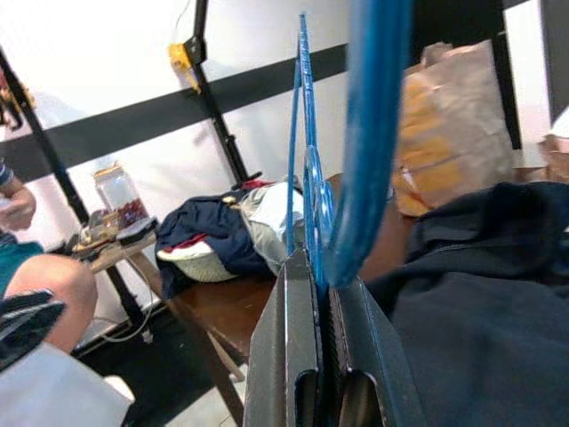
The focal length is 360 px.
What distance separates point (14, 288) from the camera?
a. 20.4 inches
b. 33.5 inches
b
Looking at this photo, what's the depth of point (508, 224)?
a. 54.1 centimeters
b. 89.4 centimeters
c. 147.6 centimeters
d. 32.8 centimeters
d
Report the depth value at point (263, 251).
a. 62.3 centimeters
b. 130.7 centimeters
a
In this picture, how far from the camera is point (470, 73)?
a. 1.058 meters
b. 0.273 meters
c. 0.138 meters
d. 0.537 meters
d
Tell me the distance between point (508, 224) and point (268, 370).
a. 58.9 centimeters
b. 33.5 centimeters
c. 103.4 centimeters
b
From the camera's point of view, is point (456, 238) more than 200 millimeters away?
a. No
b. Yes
b
